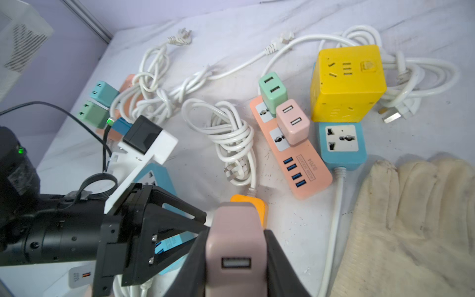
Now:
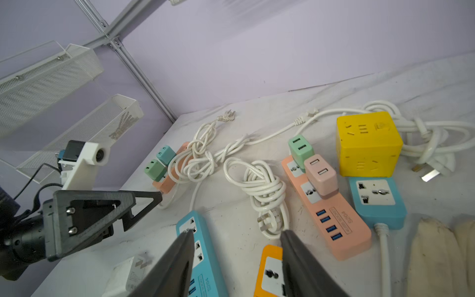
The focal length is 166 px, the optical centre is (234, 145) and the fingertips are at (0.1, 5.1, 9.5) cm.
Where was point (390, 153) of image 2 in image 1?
[369, 100]
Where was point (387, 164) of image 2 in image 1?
[361, 111]
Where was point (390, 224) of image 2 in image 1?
[349, 167]
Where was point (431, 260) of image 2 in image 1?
[375, 196]
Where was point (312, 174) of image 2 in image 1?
[283, 123]
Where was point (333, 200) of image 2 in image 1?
[301, 147]
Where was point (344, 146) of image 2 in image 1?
[324, 92]
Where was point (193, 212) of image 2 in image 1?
[151, 165]
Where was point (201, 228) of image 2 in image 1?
[163, 181]
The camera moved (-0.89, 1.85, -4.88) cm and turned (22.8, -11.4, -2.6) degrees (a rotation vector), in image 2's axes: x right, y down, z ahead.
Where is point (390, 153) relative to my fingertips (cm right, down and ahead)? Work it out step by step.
In image 1: (369, 100)
Lens distortion: small
Without the rotation = (369, 100) rotated by (-22.8, 11.4, 2.6) degrees = (432, 173)
Parallax in x = 432 − 390 = 42 px
Pixels from centre = 432 − 234 = 198 px
Depth = (focal length × move right − pixels from centre × move ahead) ÷ parallax = (166 × (-0.89) − 198 × (-4.88)) ÷ 42 = (-147.74 − (-966.24)) ÷ 42 = 818.5 ÷ 42 = 19.5 cm
Right of the camera = (x − centre x) × depth ÷ focal length = (390 − 234) × 19.5 ÷ 166 = 18.3 cm
Down from the camera = (y − centre y) × depth ÷ focal length = (153 − 145) × 19.5 ÷ 166 = 0.9 cm
Offset = (right, down, depth) − fingertips = (18.3, 0.9, 19.5) − (0.1, 5.1, 9.5) = (18.2, -4.2, 10.0) cm
Is that point where the fingertips would close? no
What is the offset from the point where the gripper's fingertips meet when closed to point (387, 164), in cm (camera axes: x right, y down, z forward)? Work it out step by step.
In image 1: (361, 111)
Lens distortion: small
Without the rotation = (361, 111) rotated by (-22.8, 11.4, 2.6) degrees = (425, 186)
Parallax in x = 425 − 387 = 38 px
Pixels from centre = 425 − 234 = 191 px
Depth = (focal length × move right − pixels from centre × move ahead) ÷ parallax = (166 × (-0.89) − 191 × (-4.88)) ÷ 38 = (-147.74 − (-932.08)) ÷ 38 = 784.34 ÷ 38 = 20.6 cm
Right of the camera = (x − centre x) × depth ÷ focal length = (387 − 234) × 20.6 ÷ 166 = 19.0 cm
Down from the camera = (y − centre y) × depth ÷ focal length = (164 − 145) × 20.6 ÷ 166 = 2.4 cm
Offset = (right, down, depth) − fingertips = (19.0, 2.4, 20.6) − (0.1, 5.1, 9.5) = (18.9, -2.7, 11.1) cm
Is that point where the fingertips would close? no
